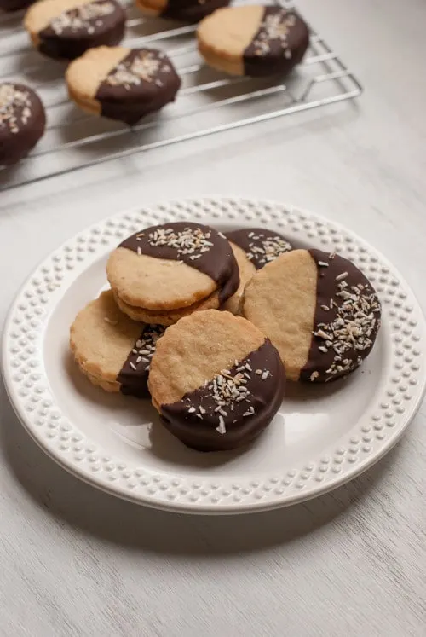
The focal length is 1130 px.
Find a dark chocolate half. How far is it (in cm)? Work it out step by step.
Pixel: (341, 320)
Edge pixels: (334, 379), (346, 260)
Span in pixels = √((346 - 334)² + (379 - 260)²) = 120 px
Actual span ≈ 5.6 cm
Distance from the camera = focal length · actual span / span in pixels = 1130 · 5.6 / 120 = 52.7 cm
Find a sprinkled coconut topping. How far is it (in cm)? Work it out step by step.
Pixel: (348, 326)
Edge pixels: (330, 379), (360, 283)
Span in pixels = √((360 - 330)² + (379 - 283)²) = 101 px
Actual span ≈ 4.7 cm
Distance from the camera = focal length · actual span / span in pixels = 1130 · 4.7 / 101 = 52.6 cm
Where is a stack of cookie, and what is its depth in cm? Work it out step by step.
Pixel: (214, 342)
Edge pixels: (71, 339), (380, 311)
Span in pixels = √((380 - 71)² + (339 - 311)²) = 310 px
Actual span ≈ 14.4 cm
Distance from the camera = focal length · actual span / span in pixels = 1130 · 14.4 / 310 = 52.5 cm
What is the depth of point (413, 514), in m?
0.517
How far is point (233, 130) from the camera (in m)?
0.693
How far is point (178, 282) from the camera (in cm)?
52.8
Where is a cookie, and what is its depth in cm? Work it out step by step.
Pixel: (216, 381)
Edge pixels: (198, 313), (233, 448)
Span in pixels = √((233 - 198)² + (448 - 313)²) = 139 px
Actual span ≈ 6.1 cm
Distance from the camera = focal length · actual span / span in pixels = 1130 · 6.1 / 139 = 49.6 cm
